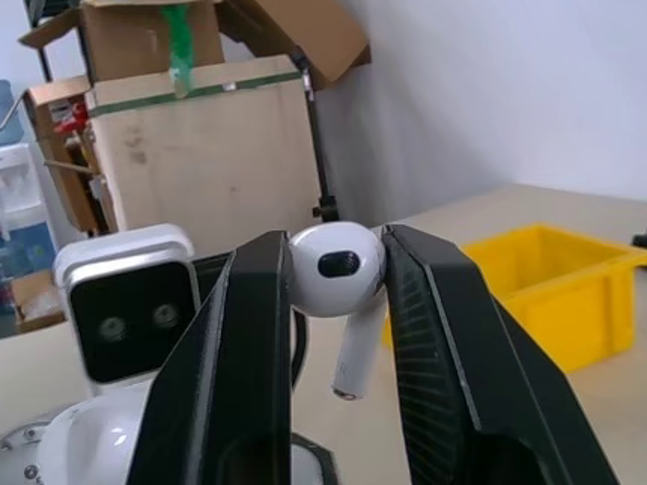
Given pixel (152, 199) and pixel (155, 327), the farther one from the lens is pixel (152, 199).
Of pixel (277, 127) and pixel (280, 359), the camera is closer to pixel (280, 359).
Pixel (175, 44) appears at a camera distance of 43 in.
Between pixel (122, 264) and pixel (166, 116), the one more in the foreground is pixel (122, 264).
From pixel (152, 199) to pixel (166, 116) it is 6 in.
